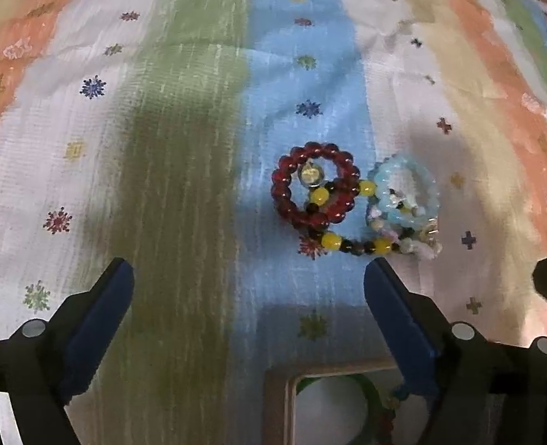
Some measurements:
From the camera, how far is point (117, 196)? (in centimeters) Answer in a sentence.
In camera coordinates, point (117, 196) has a depth of 21.6 cm.

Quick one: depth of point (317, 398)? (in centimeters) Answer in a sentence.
In camera coordinates, point (317, 398) has a depth of 19.9 cm.

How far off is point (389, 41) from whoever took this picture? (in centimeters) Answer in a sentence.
Point (389, 41) has a depth from the camera of 31.6 cm.

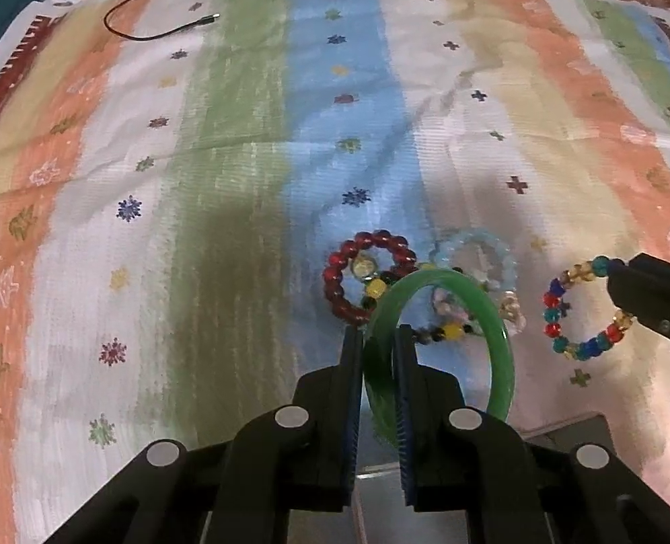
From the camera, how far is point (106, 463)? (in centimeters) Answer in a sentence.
In camera coordinates, point (106, 463) has a depth of 22.0 cm.

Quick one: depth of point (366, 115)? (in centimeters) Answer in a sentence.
In camera coordinates, point (366, 115) has a depth of 36.4 cm.

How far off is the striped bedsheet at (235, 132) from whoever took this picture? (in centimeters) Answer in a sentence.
The striped bedsheet at (235, 132) has a depth from the camera of 35.7 cm.

